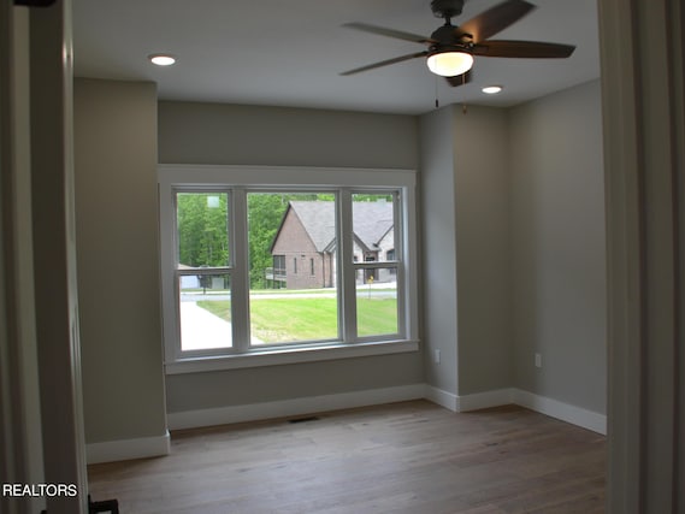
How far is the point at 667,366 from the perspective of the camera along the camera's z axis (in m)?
0.74

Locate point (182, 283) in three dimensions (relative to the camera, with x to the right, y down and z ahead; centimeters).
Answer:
(-135, 22, 485)

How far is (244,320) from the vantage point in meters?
5.04

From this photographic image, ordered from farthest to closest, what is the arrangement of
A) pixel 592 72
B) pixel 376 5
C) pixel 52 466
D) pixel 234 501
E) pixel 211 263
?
1. pixel 211 263
2. pixel 592 72
3. pixel 234 501
4. pixel 376 5
5. pixel 52 466

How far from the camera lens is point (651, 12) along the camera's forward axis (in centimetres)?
74

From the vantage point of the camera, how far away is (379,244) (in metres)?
5.53

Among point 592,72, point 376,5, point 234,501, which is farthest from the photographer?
point 592,72

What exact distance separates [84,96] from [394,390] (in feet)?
11.8

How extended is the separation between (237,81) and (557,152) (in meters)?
2.61

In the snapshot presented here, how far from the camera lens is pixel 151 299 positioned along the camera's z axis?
4150 millimetres

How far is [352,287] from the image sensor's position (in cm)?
540

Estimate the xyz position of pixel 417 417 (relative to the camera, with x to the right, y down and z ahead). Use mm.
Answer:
(647, 1386, 4929)

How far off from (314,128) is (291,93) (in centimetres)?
64

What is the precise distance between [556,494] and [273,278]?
9.59 ft

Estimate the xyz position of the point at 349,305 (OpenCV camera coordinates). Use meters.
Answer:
(0.07, 0.45, 5.39)

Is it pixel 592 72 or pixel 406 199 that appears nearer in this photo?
pixel 592 72

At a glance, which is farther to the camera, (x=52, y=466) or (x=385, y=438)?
(x=385, y=438)

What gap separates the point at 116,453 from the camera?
13.4ft

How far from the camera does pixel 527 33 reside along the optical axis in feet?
10.8

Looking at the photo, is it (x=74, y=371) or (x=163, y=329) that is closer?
(x=74, y=371)

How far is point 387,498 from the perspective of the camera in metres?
3.33

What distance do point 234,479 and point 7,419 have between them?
340 centimetres

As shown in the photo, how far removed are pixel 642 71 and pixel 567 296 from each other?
415cm
